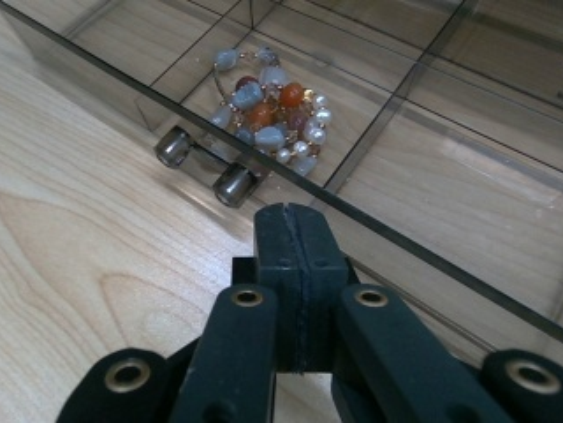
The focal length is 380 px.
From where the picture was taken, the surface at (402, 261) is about 12.2 centimeters away.
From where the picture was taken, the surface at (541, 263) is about 12.2 centimeters away.
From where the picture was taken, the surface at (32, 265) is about 12.1 centimeters away.
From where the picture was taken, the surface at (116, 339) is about 11.1 centimeters away.
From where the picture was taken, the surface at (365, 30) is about 17.0 centimeters away.
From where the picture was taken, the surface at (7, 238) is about 12.5 centimeters away.
